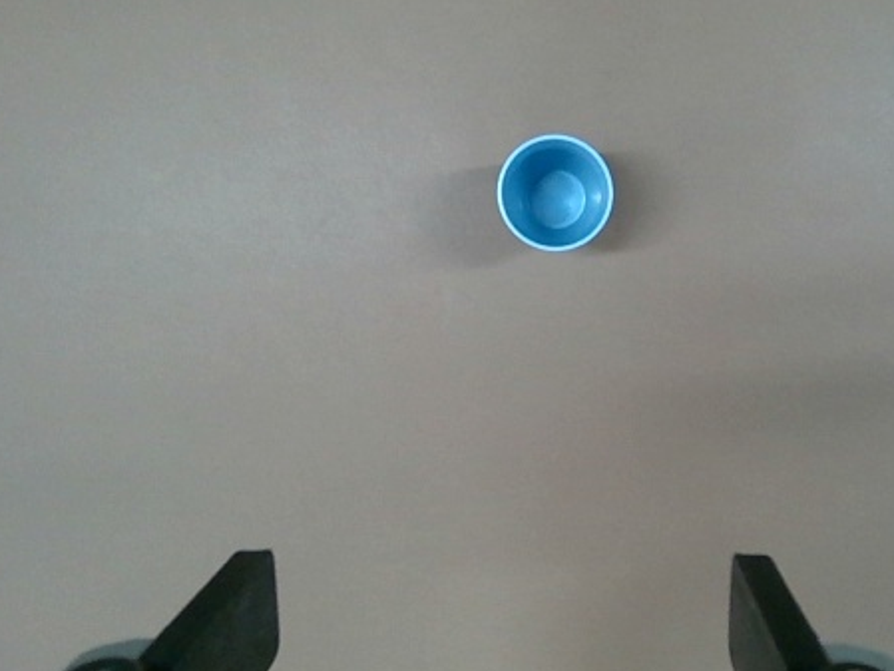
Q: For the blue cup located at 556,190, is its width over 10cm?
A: No
